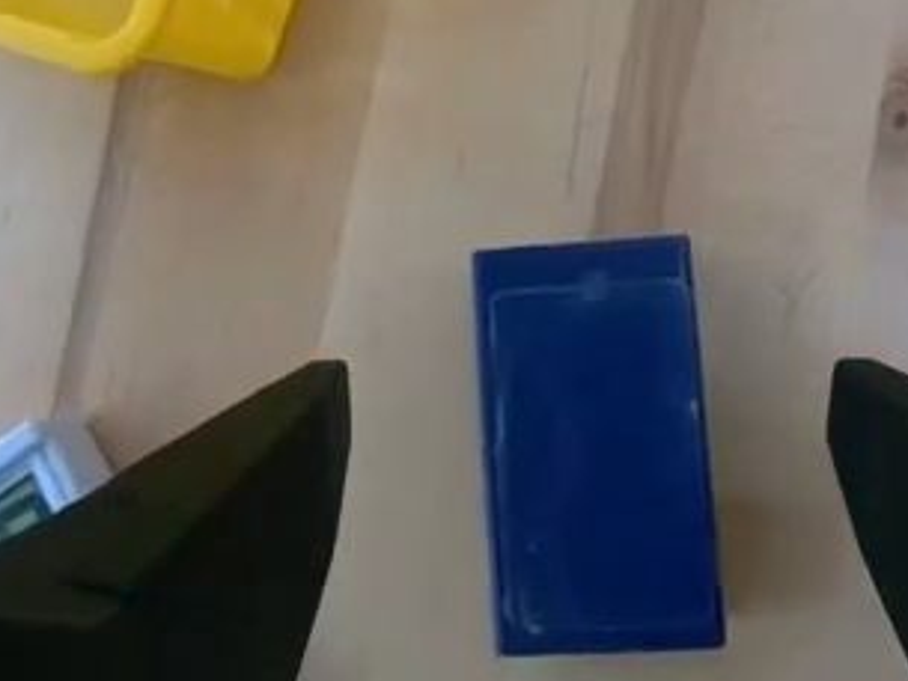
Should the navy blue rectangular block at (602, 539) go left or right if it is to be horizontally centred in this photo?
left

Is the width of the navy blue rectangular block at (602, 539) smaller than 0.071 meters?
yes

